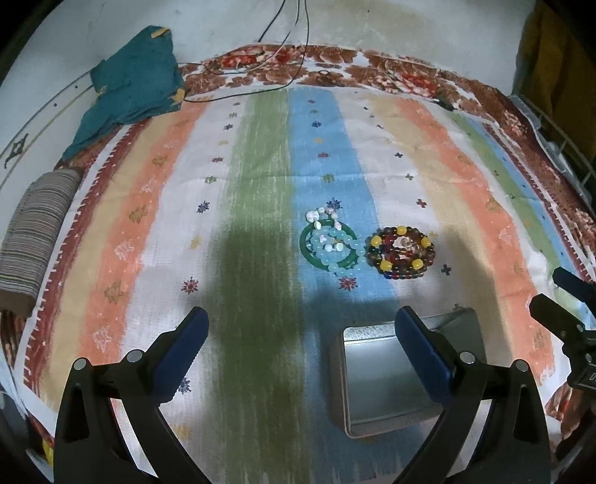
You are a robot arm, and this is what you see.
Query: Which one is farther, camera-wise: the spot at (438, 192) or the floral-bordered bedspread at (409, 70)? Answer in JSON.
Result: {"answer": "floral-bordered bedspread at (409, 70)"}
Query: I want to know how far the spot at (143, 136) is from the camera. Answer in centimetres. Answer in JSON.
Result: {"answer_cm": 43.4}
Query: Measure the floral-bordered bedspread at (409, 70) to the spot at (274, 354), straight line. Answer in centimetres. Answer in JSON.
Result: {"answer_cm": 100.4}
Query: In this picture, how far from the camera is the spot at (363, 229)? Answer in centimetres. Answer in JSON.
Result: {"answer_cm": 29.8}
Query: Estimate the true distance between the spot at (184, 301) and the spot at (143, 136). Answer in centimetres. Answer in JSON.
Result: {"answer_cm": 48.5}
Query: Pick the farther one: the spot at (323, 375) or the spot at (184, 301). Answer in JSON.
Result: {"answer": "spot at (184, 301)"}
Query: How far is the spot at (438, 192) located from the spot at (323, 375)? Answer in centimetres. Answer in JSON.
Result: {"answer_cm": 33.8}
